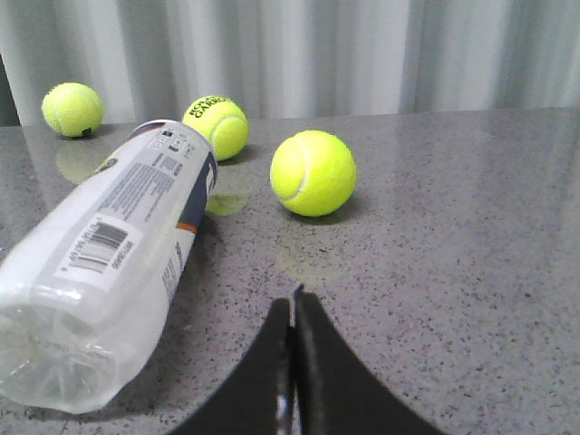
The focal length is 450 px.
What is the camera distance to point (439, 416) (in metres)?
0.191

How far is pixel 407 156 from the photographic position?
0.473 meters

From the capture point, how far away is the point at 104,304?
0.573ft

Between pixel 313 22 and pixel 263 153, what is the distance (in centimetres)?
22.0

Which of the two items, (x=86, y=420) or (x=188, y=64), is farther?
(x=188, y=64)

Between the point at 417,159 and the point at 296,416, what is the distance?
1.331 ft

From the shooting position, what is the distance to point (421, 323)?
241mm

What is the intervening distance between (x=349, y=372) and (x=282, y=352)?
14 millimetres

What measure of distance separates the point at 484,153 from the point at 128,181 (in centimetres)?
37.8

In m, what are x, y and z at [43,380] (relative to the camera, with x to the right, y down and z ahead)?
(-0.099, 0.070, 0.183)

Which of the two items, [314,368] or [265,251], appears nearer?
[314,368]

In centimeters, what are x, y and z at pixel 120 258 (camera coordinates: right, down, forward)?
(-7.1, 2.2, 19.2)

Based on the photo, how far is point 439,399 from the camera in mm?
199

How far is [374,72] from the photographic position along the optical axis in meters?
0.634

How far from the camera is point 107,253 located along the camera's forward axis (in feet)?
0.623

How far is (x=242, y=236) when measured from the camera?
1.079 ft

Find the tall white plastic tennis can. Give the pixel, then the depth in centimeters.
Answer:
(118, 246), 19.7 centimeters

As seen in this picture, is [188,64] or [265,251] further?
[188,64]
